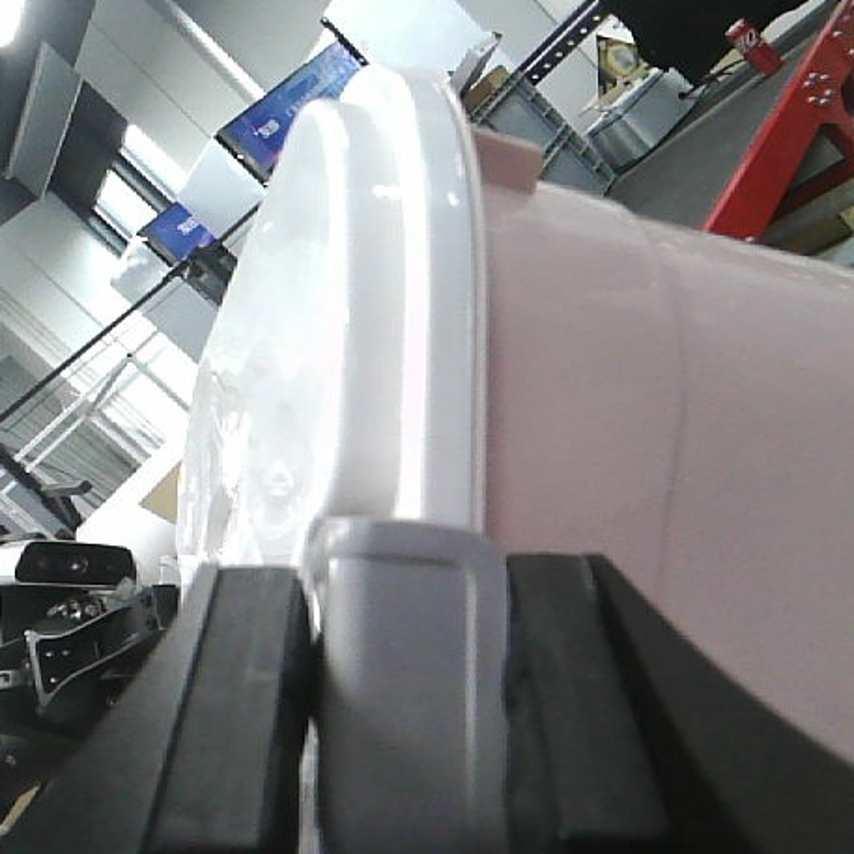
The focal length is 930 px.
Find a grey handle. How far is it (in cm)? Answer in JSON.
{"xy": [410, 688], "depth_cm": 9.6}
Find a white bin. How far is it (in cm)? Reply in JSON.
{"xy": [690, 443], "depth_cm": 14.4}
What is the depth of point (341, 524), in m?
0.10
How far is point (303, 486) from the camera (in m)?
0.13
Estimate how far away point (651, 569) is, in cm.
13.1
